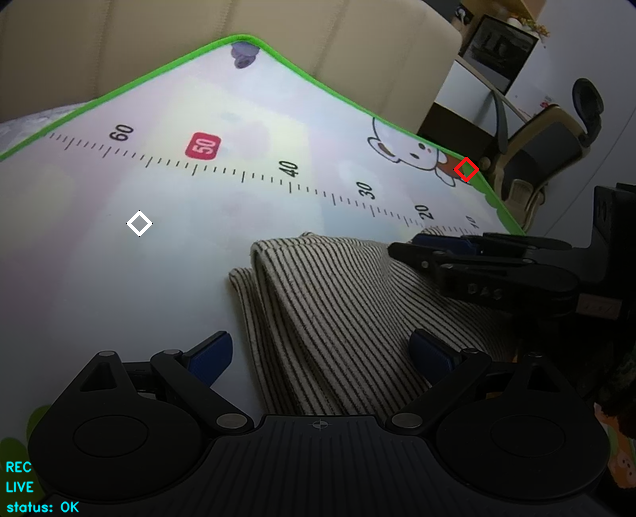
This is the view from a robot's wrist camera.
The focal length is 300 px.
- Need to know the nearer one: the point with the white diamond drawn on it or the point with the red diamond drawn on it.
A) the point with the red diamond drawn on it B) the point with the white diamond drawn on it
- B)
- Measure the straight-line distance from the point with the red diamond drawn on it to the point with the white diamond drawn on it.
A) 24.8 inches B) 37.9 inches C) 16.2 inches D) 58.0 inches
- A)
